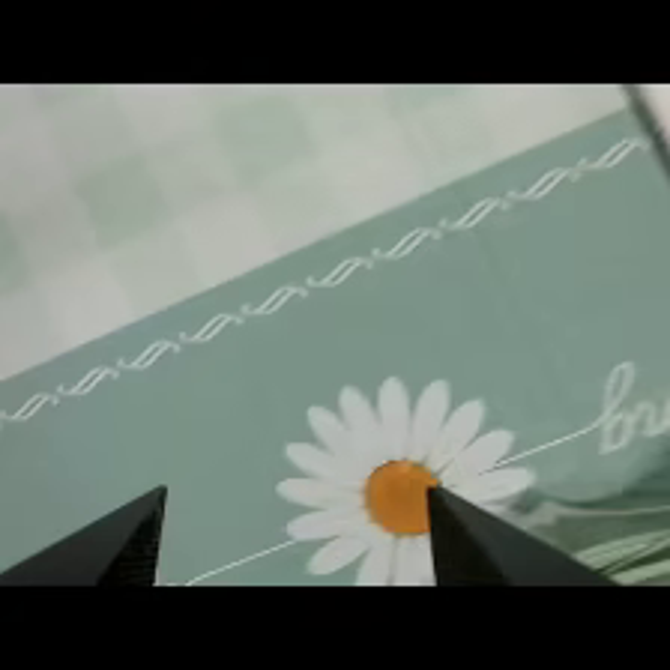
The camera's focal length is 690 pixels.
**Next, the distance between pixel (524, 219) and pixel (402, 258). Give it in centimetres. Reply in plain English.**
The estimated distance from pixel (402, 258) to pixel (524, 219) is 6.4cm.

**i need the depth for pixel (19, 160)
Give it in centimetres. Reply in plain English.**
In this image, the depth of pixel (19, 160) is roughly 37.2cm.

**How much distance separates the camera from pixel (512, 477)? Give it in centimetres. Reply in plain English.**
The distance from the camera to pixel (512, 477) is 35.0cm.

**how far between pixel (653, 405) and pixel (512, 477)
Give it in centimetres. Reply in plain English.**
The distance from pixel (653, 405) to pixel (512, 477) is 7.8cm.

**I'd like to know the distance between pixel (85, 363) and pixel (19, 160). Give it in centimetres. Reply in plain English.**
Going straight from pixel (85, 363) to pixel (19, 160) covers 11.6cm.

